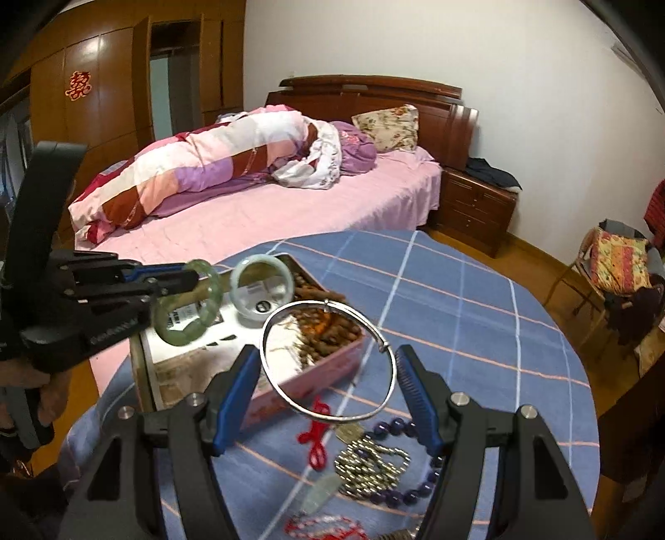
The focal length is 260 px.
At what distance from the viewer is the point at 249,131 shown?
2.691 feet

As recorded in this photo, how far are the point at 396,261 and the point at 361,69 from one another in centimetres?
217.1

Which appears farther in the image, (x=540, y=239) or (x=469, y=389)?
(x=540, y=239)

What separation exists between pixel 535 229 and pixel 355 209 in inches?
64.60

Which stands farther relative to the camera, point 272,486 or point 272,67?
point 272,67

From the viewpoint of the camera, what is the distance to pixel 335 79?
1658mm

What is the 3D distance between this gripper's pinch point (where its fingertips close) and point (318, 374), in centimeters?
7.5

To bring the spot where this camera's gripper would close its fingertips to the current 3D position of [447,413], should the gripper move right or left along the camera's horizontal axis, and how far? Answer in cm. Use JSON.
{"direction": "right", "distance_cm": 3.8}

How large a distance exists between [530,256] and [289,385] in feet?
7.05

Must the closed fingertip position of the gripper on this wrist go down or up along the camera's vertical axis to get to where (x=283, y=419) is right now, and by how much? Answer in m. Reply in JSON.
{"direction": "down", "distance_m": 0.078}

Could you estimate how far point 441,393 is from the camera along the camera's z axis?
74mm

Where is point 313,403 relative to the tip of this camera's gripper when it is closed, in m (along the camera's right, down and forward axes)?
(-0.010, 0.068, 0.078)

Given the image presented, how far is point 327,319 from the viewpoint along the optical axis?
0.23m

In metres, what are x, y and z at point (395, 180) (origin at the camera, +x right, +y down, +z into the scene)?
(0.345, -0.499, 1.125)

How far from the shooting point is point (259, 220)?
2.447 ft

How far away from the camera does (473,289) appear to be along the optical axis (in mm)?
316

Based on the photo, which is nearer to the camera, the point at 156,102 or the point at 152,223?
the point at 152,223

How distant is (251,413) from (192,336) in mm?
73

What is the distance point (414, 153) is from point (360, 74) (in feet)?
3.31

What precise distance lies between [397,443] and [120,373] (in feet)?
0.92

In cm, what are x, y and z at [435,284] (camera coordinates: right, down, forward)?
(15.1, 0.0, 32.4)

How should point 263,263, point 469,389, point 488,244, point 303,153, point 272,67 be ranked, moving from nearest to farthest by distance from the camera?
1. point 469,389
2. point 263,263
3. point 303,153
4. point 488,244
5. point 272,67

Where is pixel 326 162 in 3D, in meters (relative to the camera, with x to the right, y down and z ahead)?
(0.011, -0.511, 0.985)

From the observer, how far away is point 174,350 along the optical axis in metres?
0.23

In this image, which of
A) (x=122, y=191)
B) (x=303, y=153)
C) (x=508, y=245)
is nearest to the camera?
(x=122, y=191)

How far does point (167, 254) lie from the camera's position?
605mm

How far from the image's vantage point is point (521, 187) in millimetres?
1256
